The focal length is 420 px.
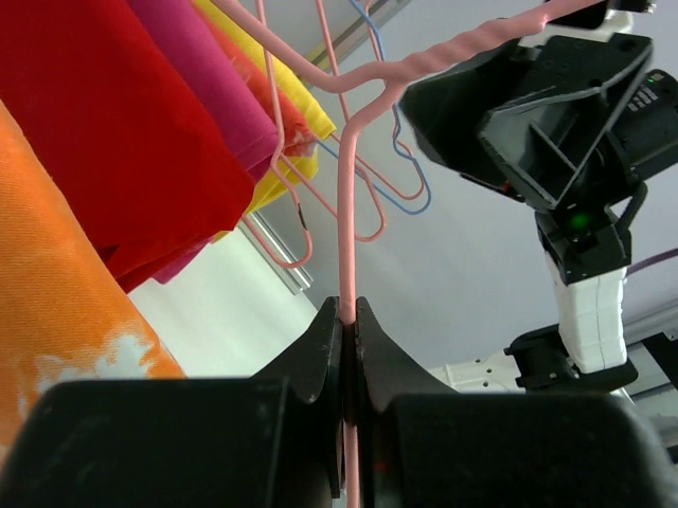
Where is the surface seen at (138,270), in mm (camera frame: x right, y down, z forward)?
(-173, 13, 345)

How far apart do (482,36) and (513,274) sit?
0.728m

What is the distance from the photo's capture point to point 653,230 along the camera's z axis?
70.0 cm

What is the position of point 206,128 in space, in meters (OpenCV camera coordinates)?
(-0.095, -0.087, 0.283)

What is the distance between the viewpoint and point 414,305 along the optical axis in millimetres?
866

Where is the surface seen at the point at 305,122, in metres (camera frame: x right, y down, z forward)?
(-0.041, -0.139, 0.433)

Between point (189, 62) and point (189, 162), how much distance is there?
116 millimetres

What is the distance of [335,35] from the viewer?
64.1 cm

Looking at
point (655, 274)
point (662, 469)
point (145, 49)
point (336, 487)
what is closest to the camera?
point (662, 469)

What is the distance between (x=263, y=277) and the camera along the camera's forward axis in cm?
76.8

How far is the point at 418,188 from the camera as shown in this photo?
756mm

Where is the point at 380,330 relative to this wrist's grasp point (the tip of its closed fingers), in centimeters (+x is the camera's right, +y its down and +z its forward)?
(0.9, 0.1, -4.1)

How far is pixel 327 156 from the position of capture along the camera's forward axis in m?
0.777

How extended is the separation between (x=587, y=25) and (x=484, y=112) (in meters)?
0.081

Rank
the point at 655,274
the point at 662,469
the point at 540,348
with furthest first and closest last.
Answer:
the point at 655,274 > the point at 540,348 > the point at 662,469

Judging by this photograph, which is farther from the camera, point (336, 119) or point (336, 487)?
point (336, 119)

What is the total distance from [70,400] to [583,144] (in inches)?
10.07

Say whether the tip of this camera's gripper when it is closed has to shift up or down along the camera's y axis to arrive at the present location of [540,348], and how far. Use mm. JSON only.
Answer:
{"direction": "down", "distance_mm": 104}

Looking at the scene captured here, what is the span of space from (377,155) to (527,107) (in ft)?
1.875

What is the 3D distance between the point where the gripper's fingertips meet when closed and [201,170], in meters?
0.183

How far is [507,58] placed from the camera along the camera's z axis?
0.833 ft

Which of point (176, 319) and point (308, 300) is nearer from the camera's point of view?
point (176, 319)

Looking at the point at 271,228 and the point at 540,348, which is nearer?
the point at 540,348

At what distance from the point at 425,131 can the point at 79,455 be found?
0.227m

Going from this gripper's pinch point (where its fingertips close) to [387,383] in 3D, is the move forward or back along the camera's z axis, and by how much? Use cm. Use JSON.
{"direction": "back", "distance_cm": 7.4}

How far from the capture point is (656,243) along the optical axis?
2.321ft

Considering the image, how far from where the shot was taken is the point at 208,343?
0.589 metres
